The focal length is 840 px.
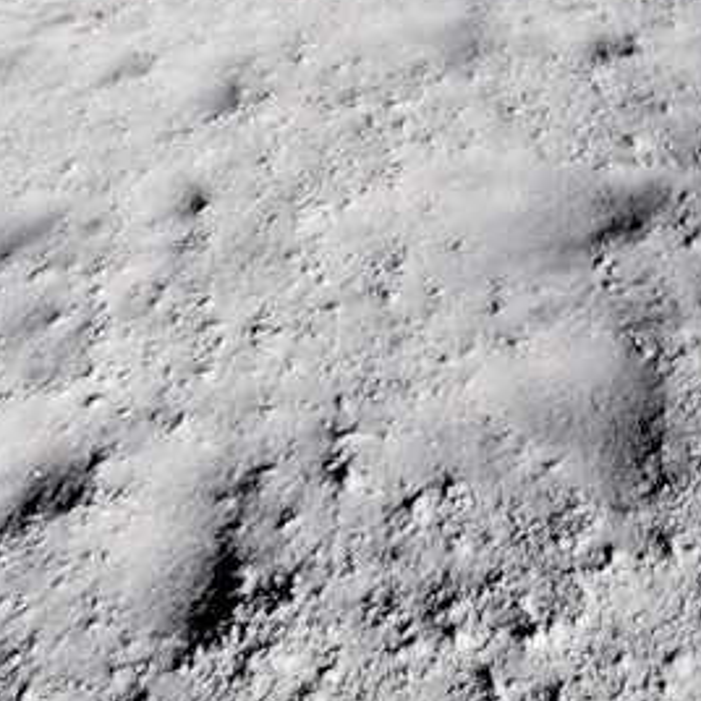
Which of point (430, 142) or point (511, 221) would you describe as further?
point (430, 142)

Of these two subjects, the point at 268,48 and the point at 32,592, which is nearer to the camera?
the point at 32,592

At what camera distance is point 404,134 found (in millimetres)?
6350

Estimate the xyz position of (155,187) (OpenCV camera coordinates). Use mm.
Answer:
(-1418, -1194, 5848)

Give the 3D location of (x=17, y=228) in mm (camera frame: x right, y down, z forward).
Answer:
(-2337, -851, 5507)

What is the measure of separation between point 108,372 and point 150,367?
25 centimetres

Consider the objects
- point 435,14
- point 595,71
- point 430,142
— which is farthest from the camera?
point 435,14

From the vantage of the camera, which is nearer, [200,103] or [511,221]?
[511,221]

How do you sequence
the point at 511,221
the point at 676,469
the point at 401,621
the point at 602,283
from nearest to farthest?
1. the point at 401,621
2. the point at 676,469
3. the point at 602,283
4. the point at 511,221

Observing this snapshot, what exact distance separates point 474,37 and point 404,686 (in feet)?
18.3

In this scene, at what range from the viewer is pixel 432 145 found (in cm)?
626

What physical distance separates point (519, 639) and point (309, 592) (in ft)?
2.88

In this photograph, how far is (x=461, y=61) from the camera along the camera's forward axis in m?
7.09

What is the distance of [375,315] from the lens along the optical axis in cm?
513

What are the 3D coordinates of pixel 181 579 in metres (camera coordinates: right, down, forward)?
(-0.80, 1.05, 3.95)

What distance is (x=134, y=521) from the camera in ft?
13.6

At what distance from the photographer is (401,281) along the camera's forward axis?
17.5 feet

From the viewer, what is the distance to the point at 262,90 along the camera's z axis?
676cm

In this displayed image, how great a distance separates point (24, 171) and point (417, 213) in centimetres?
293

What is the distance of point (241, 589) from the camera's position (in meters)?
3.93

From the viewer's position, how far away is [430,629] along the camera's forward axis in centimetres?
384

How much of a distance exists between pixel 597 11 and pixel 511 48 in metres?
1.17

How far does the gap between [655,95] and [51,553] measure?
557 cm
